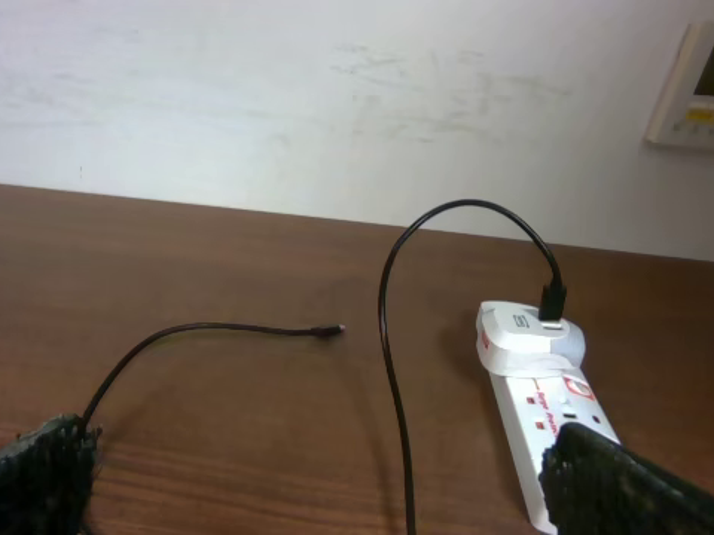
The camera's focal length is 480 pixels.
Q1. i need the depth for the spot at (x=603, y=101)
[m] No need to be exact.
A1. About 0.55 meters.

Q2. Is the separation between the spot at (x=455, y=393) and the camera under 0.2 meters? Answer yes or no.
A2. No.

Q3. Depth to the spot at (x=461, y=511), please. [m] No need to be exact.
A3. About 0.28 meters.

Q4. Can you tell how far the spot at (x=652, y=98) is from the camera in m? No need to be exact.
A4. About 0.54 meters.

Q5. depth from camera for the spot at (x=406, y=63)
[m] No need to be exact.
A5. About 0.53 meters.

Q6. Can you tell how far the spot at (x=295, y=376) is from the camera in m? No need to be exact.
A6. About 0.36 meters.

